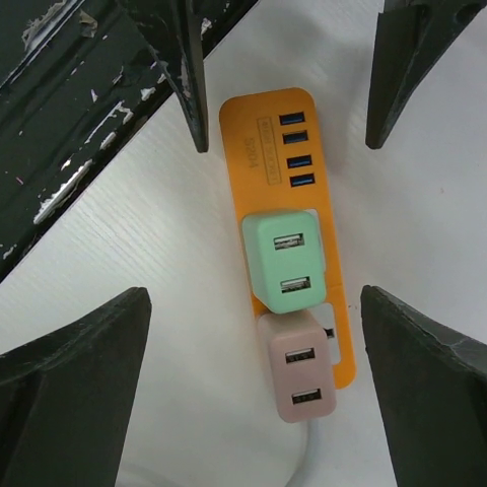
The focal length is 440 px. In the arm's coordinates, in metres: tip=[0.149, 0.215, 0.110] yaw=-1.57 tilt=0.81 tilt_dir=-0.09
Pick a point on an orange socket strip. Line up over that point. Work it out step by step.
Orange socket strip: pixel (255, 131)
Where the gripper would land: (244, 275)
Error right in the image ≈ 0.007 m
Error up in the image ≈ 0.067 m
Image right, in the arm's axes = (cos(yaw), sin(yaw)) = (cos(-1.57), sin(-1.57)) = (0.001, -1.000)
Image up, in the arm's axes = (-sin(yaw), cos(yaw)) = (1.000, 0.001)
Move = error right × image right + error up × image up = 0.007 × (0.001, -1.000) + 0.067 × (1.000, 0.001) = (0.067, -0.007) m
New position = tip + move = (0.149, 0.215) + (0.067, -0.007) = (0.216, 0.208) m
Distance to move = √(0.067² + (-0.007)²) = 0.067 m
Lined up before moving (within 0.02 m)? 0.067 ≥ 0.02, so no
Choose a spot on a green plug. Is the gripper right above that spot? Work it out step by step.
Green plug: pixel (285, 256)
Where the gripper would land: (244, 275)
Error right in the image ≈ 0.015 m
Error up in the image ≈ 0.010 m
Image right, in the arm's axes = (cos(yaw), sin(yaw)) = (cos(-1.57), sin(-1.57)) = (0.001, -1.000)
Image up, in the arm's axes = (-sin(yaw), cos(yaw)) = (1.000, 0.001)
Move = error right × image right + error up × image up = 0.015 × (0.001, -1.000) + 0.010 × (1.000, 0.001) = (0.010, -0.015) m
New position = tip + move = (0.149, 0.215) + (0.010, -0.015) = (0.159, 0.200) m
Distance to move = √(0.010² + (-0.015)²) = 0.018 m
Lined up (within 0.02 m)? 0.018 < 0.02, so yes
